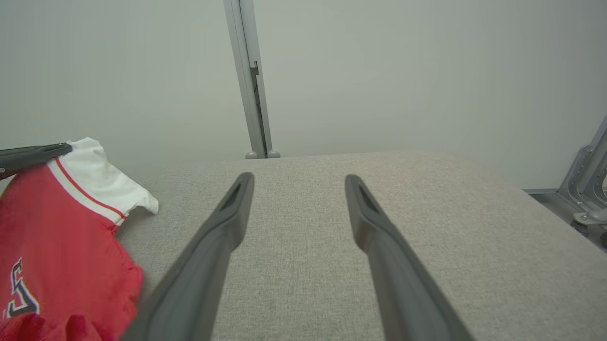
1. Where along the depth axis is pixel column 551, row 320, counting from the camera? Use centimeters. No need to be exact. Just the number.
16
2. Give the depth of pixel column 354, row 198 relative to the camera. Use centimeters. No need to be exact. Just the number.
9
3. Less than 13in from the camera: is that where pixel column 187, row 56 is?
No
